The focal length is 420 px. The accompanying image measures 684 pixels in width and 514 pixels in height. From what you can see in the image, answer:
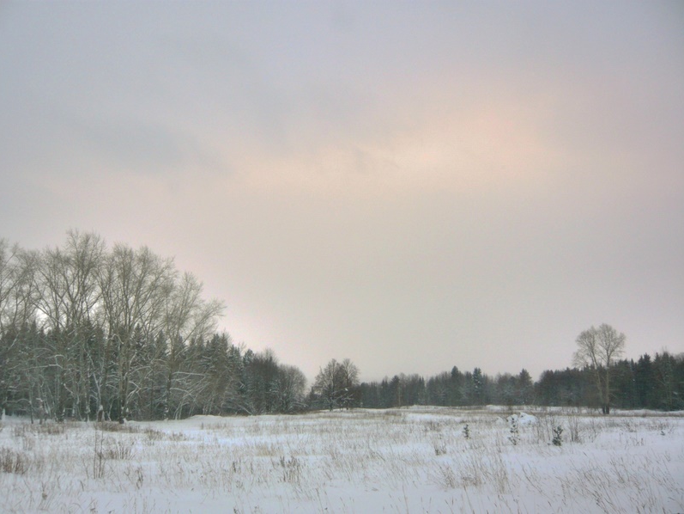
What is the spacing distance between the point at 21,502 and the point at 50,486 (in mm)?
1176

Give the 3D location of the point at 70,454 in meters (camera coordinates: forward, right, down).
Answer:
(11.77, -7.64, 5.55)

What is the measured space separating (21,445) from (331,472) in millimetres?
10886

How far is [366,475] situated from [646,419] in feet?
84.3

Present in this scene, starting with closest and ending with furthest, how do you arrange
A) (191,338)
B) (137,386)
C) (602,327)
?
(137,386) → (191,338) → (602,327)

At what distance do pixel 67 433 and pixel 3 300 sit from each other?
2198cm

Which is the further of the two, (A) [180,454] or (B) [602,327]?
(B) [602,327]

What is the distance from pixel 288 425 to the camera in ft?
86.7

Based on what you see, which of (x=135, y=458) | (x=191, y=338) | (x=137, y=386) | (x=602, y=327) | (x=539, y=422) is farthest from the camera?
(x=602, y=327)

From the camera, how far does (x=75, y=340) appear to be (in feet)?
108

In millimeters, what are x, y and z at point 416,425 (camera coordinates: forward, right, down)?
(23100, 4114, 9310)

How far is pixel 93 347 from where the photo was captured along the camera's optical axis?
35.6 metres

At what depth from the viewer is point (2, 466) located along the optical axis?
871 cm

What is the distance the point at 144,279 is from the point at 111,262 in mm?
2787

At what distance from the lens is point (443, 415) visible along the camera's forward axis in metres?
36.6

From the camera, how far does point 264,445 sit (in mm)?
14754

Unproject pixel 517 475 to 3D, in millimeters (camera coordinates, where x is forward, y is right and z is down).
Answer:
(7704, 3220, 4020)

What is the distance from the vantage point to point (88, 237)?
1315 inches

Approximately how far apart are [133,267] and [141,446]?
22.8 metres

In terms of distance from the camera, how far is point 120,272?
111 feet

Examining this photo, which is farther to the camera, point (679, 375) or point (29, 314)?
point (679, 375)

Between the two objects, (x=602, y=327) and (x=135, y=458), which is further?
(x=602, y=327)

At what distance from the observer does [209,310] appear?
137 feet
